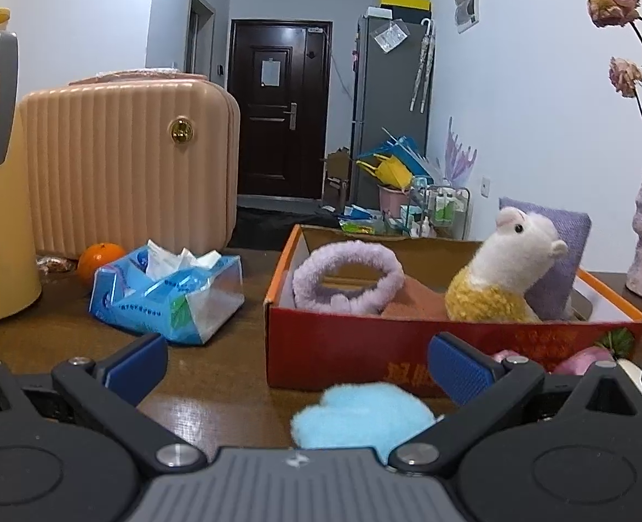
depth separation the spot at (x=472, y=36) to the spot at (x=456, y=114) (millimetres): 372
the spot at (x=303, y=9) z-depth (millimetres): 4032
dist the spot at (x=189, y=91) to the spot at (x=303, y=9) (millimetres): 4497
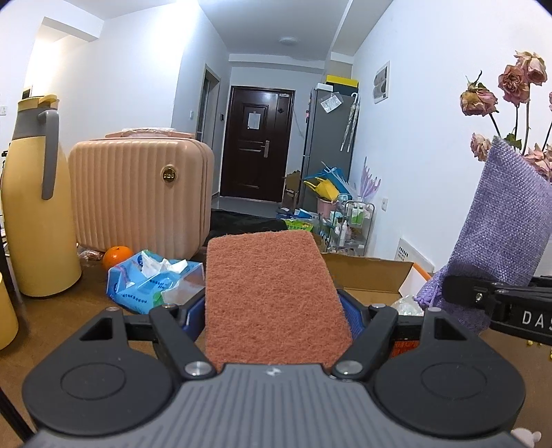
depth separation the spot at (x=204, y=362) to the spot at (x=253, y=87) (millimetres): 4100
the spot at (x=178, y=126) z-depth (millimetres): 2594
dist the spot at (x=206, y=84) to the spot at (x=253, y=87) (millimetres): 1120
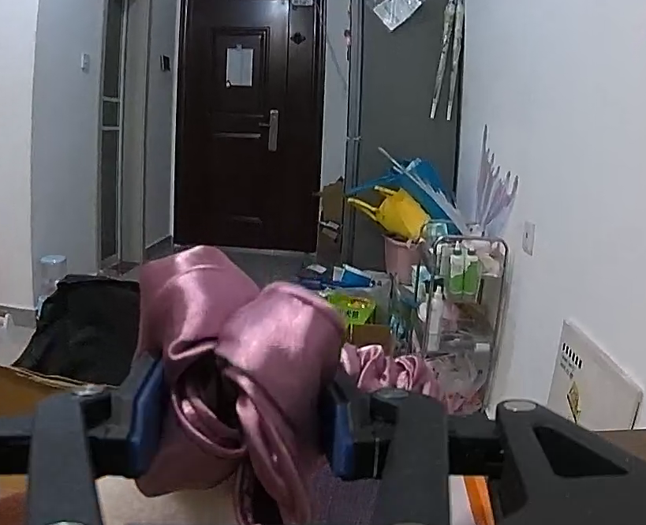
depth separation the spot at (x=118, y=171) to the spot at (x=334, y=91) (millimetres): 667
the spot at (x=570, y=92) z-depth (millimetres): 1358
dist the spot at (x=334, y=91) to the spot at (x=412, y=182) (millimetres): 2299
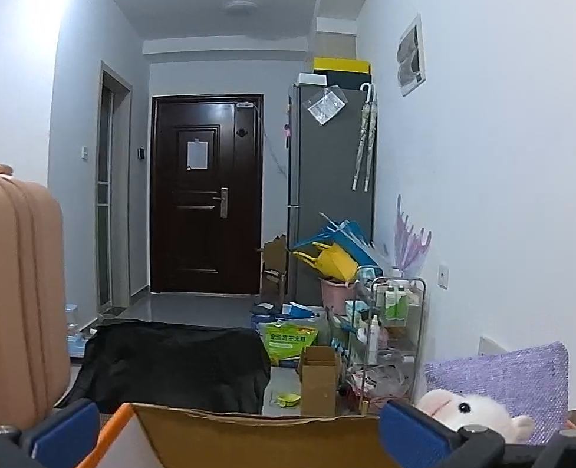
depth separation the spot at (x=468, y=300) to the spot at (x=415, y=231) (millimetres): 595
the spot at (x=333, y=191) z-depth (millimetres): 2888
dist the spot at (x=552, y=262) to the spot at (x=468, y=300) (millimetres): 513
